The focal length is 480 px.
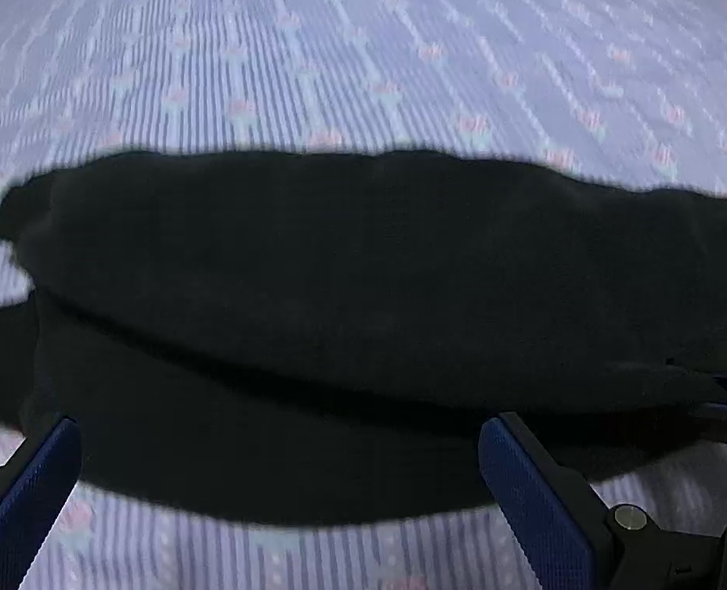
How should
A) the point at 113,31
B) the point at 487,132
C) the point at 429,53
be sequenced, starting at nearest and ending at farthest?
1. the point at 487,132
2. the point at 429,53
3. the point at 113,31

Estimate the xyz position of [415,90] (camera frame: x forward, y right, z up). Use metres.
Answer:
(0.316, 0.040, 0.141)

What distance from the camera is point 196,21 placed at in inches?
15.14

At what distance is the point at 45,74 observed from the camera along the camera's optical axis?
368 mm

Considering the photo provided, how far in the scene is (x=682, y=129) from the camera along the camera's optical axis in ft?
1.016

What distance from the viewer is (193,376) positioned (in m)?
0.200

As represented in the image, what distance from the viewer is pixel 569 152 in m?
0.288

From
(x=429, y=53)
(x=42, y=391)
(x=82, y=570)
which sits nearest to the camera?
(x=82, y=570)

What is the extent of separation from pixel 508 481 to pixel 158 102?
0.342 metres

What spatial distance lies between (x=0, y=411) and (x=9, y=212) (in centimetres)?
13.8

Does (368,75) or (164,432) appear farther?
(368,75)

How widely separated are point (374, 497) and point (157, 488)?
0.095 meters

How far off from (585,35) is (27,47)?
61.2cm

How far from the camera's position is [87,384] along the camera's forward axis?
0.636ft

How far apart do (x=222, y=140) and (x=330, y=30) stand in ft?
0.510

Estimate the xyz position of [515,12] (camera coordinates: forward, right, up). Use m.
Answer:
(0.388, 0.156, 0.264)

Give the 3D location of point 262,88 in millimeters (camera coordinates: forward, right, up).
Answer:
(319, -69, 148)

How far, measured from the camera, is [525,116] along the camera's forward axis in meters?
0.304

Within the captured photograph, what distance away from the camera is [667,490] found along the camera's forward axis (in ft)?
0.599

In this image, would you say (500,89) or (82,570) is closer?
(82,570)

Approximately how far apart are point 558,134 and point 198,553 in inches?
12.64

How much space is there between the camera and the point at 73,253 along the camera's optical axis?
202 mm
